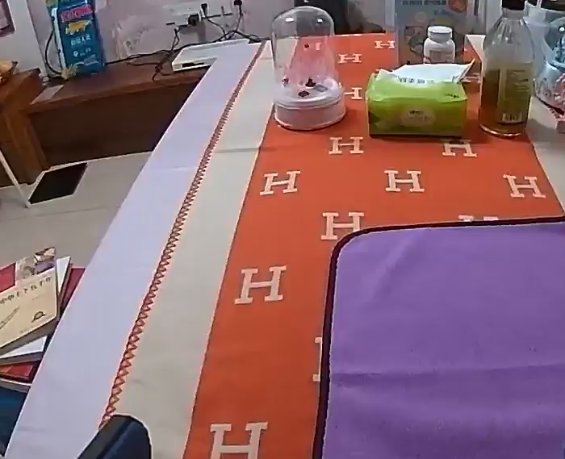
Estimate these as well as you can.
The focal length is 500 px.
- the spot at pixel (43, 67) camera depth: 242 centimeters
- foreground pick, the spot at pixel (424, 302) vs the spot at pixel (440, 372): The spot at pixel (440, 372)
- farther object (the spot at pixel (349, 27) | the spot at pixel (274, 297)): The spot at pixel (349, 27)
- Distance (the spot at pixel (349, 27), the spot at pixel (440, 372)): 216 centimeters
- real distance the spot at pixel (382, 281) to the spot at pixel (274, 297): 10 centimeters
- camera-to-spot at pixel (163, 241) distance: 56 centimeters
